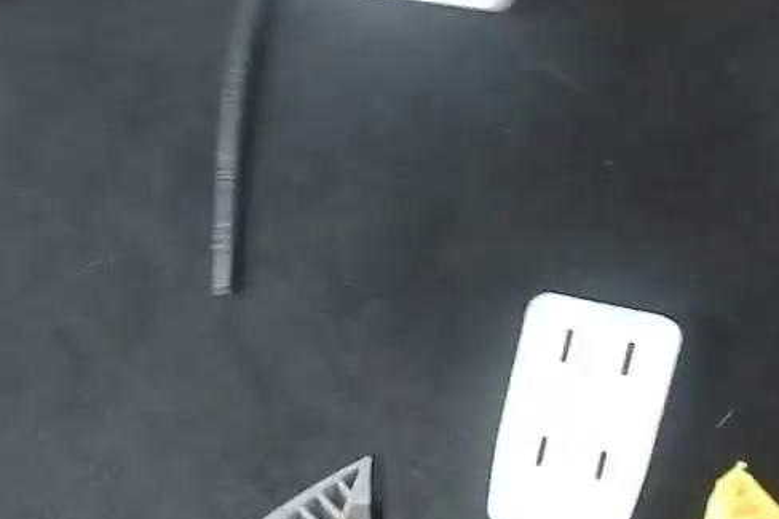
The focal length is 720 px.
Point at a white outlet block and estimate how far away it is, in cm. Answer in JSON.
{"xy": [596, 361], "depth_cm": 14.4}
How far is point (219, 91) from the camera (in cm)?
17.3
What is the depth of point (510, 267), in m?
0.164
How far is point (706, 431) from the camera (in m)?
0.158
